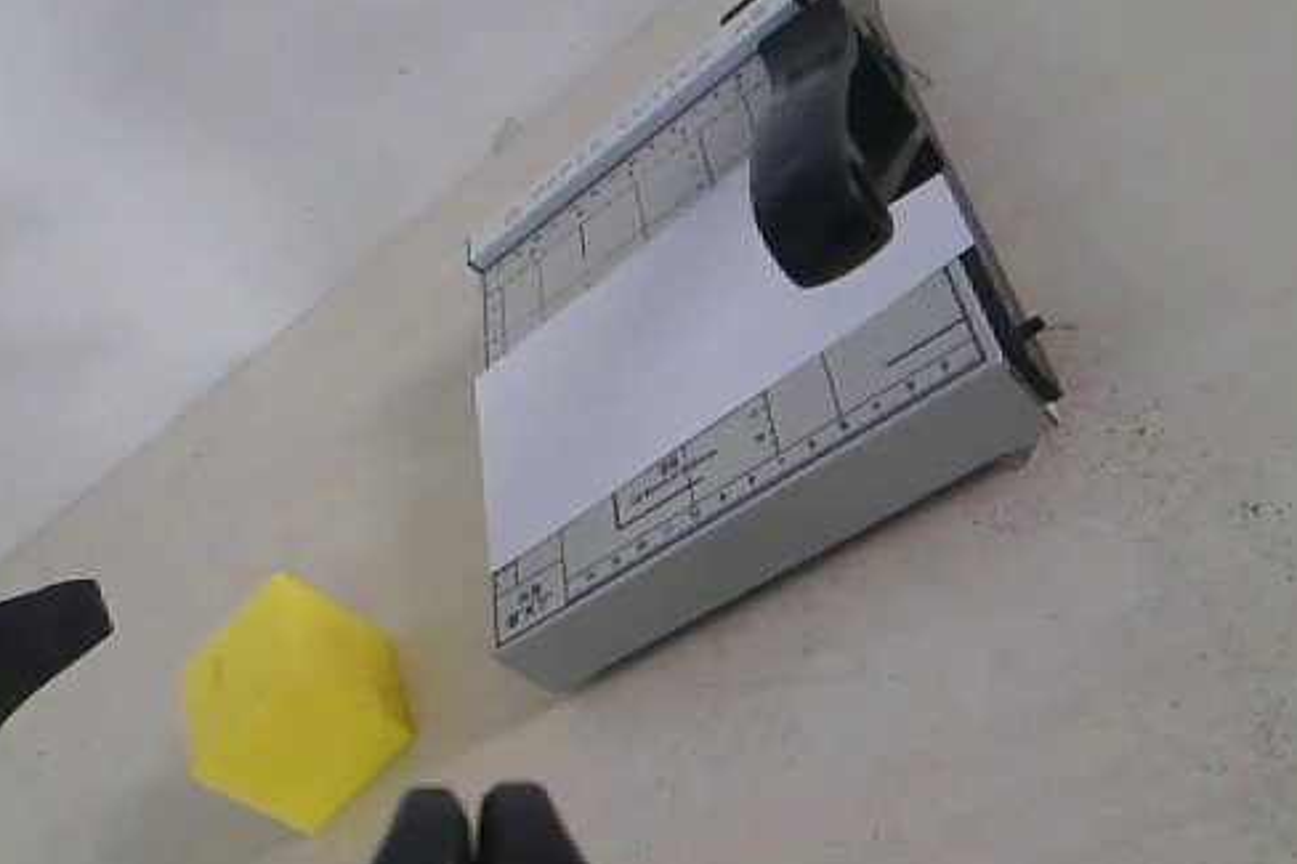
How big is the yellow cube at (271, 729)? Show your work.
True size ~ 8.7 cm
Edges: (214, 789), (371, 626)
Apparent size = sqrt((371 - 214)**2 + (789 - 626)**2) = 226 px
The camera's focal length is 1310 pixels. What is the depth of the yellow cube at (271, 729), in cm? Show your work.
Depth = focal length * true size / apparent size = 1310 * 8.7 / 226 = 50.4 cm
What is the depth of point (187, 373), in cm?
81.8
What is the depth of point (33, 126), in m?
0.69
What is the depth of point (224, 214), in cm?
72.9
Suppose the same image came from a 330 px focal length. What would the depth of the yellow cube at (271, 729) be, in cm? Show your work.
Depth = focal length * true size / apparent size = 330 * 8.7 / 226 = 12.7 cm
